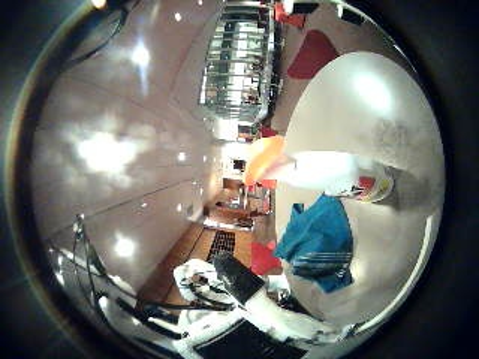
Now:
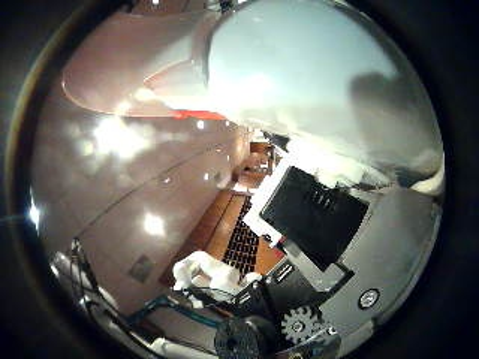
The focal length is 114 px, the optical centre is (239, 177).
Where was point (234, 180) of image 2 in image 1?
[205, 214]
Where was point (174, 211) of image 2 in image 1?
[146, 237]
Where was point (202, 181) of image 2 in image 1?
[175, 212]
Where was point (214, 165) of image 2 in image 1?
[188, 197]
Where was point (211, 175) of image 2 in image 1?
[184, 207]
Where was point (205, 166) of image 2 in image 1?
[180, 197]
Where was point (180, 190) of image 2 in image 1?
[153, 218]
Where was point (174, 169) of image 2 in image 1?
[151, 195]
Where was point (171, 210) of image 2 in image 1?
[143, 235]
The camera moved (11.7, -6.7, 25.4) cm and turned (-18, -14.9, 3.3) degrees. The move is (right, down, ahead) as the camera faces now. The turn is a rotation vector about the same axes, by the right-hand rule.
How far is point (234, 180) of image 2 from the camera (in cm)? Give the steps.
In image 1: (205, 214)
Lens distortion: small
Without the rotation = (205, 214) rotated by (18, 14.9, -3.3) degrees = (238, 177)
Shift in x = 238 - 234 = 4 px, too small to triangulate
Estimated depth ≈ 571.2 cm
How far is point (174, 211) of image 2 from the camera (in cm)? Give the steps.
In image 1: (146, 237)
Lens distortion: too large to triangulate
Estimated depth ≈ 245.5 cm
